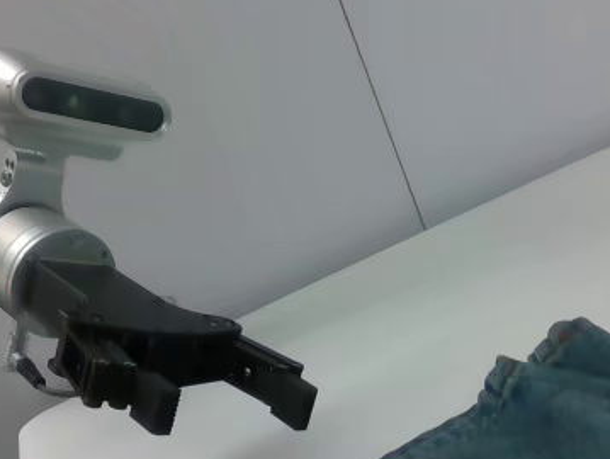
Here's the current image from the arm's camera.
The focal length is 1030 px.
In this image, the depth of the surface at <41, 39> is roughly 82.5 centimetres.
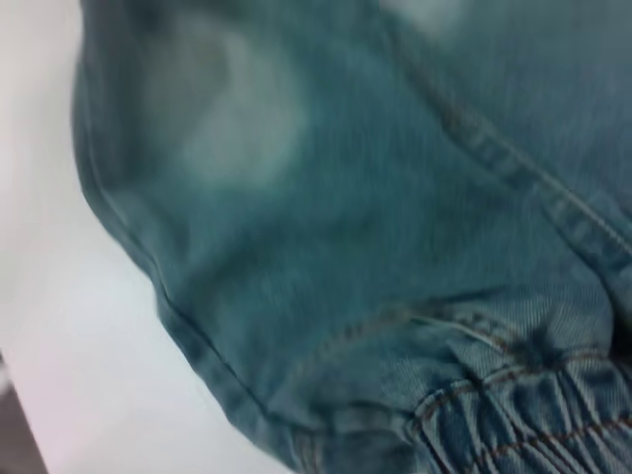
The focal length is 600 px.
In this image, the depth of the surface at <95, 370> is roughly 33.4 centimetres.
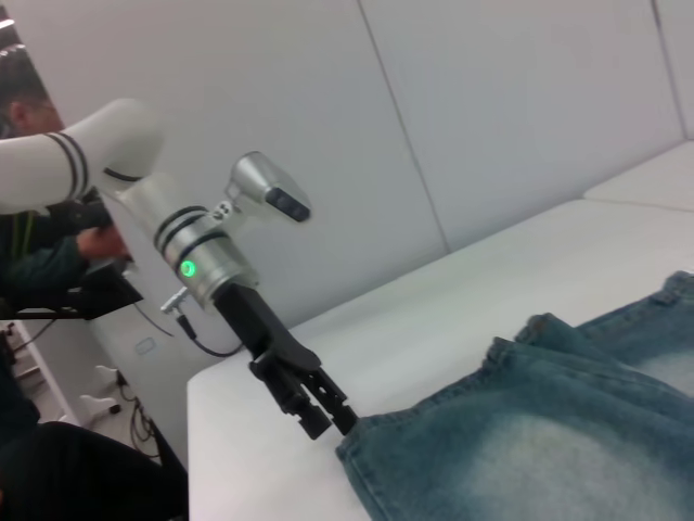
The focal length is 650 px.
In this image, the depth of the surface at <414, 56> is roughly 86.9 centimetres.
